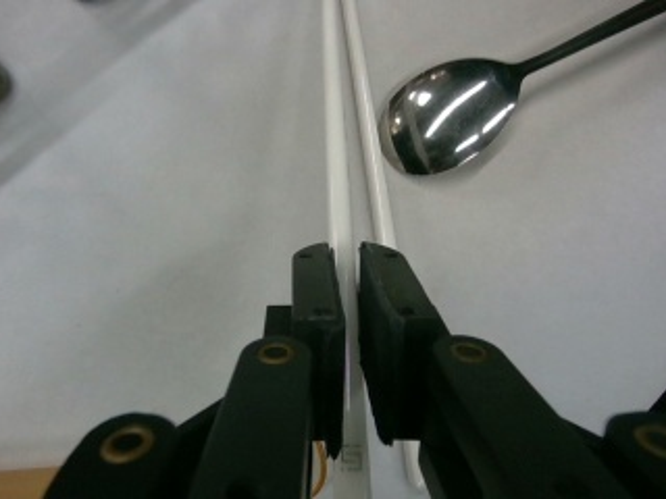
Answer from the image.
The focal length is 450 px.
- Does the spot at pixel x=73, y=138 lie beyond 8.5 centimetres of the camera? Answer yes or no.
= yes
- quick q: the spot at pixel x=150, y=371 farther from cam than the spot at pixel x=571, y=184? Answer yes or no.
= no
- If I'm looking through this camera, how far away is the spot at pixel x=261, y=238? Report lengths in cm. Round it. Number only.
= 16
